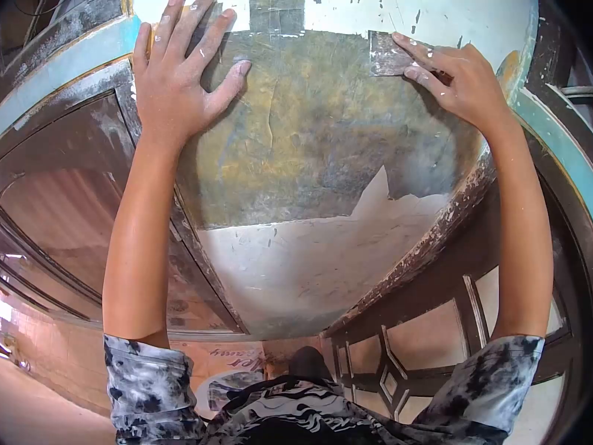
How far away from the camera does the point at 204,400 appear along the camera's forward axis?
1.410 metres

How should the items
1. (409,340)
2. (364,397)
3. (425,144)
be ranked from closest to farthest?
(425,144)
(409,340)
(364,397)

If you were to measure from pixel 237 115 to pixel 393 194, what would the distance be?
1.050 ft

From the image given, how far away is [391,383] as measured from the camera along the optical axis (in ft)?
2.673

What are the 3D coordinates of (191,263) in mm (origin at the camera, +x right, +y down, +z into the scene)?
(-277, 109, 549)

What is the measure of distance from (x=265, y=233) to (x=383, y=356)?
942 mm

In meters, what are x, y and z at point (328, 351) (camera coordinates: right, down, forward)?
(0.307, 1.141, 1.778)

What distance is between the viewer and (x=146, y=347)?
0.180 m

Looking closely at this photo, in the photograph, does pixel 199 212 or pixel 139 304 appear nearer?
pixel 139 304

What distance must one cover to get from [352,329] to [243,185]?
1.405m

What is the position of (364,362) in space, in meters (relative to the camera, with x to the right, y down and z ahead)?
(0.418, 0.817, 1.118)

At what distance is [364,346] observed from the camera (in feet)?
3.801

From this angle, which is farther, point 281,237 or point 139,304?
point 281,237

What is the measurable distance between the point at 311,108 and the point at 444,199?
397mm

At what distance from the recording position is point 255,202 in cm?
38.9

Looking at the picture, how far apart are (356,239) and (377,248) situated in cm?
10.9

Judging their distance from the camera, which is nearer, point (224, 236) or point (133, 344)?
point (133, 344)

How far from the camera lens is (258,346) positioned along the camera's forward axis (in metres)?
1.786

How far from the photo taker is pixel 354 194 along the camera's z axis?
0.404 meters

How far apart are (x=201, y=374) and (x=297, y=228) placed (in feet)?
6.229

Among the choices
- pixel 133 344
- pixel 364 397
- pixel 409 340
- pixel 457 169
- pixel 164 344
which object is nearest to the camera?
pixel 133 344

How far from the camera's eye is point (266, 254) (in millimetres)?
533

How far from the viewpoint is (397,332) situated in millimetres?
856
